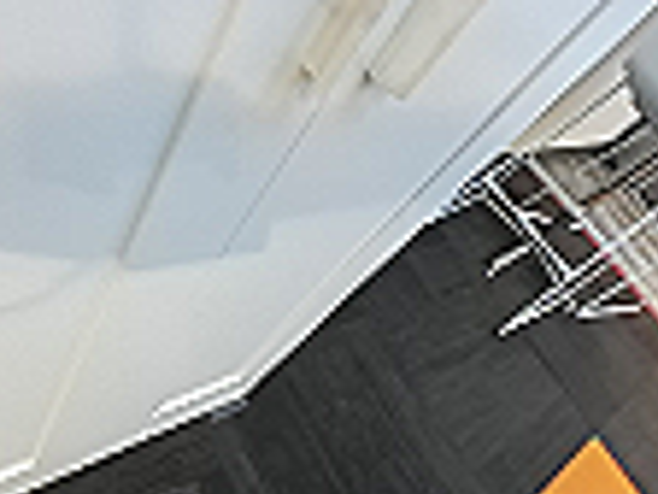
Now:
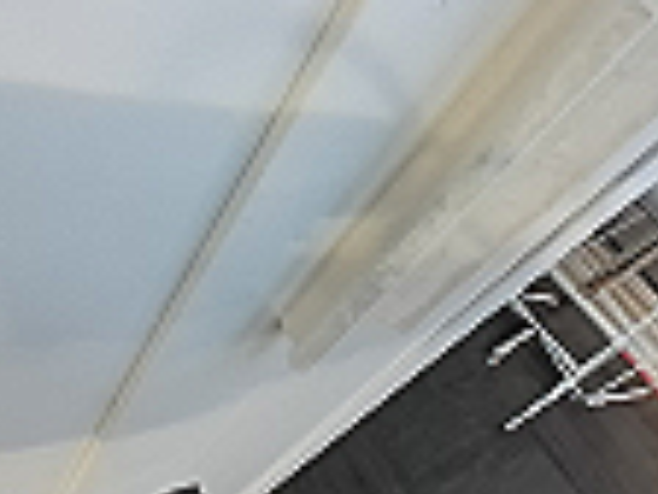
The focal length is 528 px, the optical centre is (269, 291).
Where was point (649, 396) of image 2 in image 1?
[639, 312]
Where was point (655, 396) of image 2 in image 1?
[644, 312]
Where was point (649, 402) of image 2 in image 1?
[638, 317]
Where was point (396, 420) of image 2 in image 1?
[396, 319]
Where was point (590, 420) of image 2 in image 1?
[581, 330]
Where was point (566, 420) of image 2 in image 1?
[558, 329]
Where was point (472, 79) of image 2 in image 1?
out of view
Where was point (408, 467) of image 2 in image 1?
[406, 360]
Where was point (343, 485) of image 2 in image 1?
[345, 371]
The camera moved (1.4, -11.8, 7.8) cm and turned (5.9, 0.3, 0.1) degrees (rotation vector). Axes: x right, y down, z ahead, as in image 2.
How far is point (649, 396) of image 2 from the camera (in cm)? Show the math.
In image 1: (639, 312)
Lens distortion: small
Without the rotation = (639, 312) rotated by (-5.9, -0.3, -0.1) degrees = (638, 366)
Parallax in y = 366 - 396 = -30 px
Pixels from centre = 366 - 291 = 75 px
Depth = (focal length * move down - pixels from centre * move ahead) / parallax = (528 * (-11.8) - 75 * 7.8) / (-30) = (-6230.4 - 585) / (-30) = -6815.4 / (-30) = 227.2 cm
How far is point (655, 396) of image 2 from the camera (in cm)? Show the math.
In image 1: (644, 312)
Lens distortion: small
Without the rotation = (644, 312) rotated by (-5.9, -0.3, -0.1) degrees = (643, 366)
Parallax in y = 366 - 396 = -30 px
Pixels from centre = 366 - 291 = 75 px
Depth = (focal length * move down - pixels from centre * move ahead) / parallax = (528 * (-11.8) - 75 * 7.8) / (-30) = (-6230.4 - 585) / (-30) = -6815.4 / (-30) = 227.2 cm
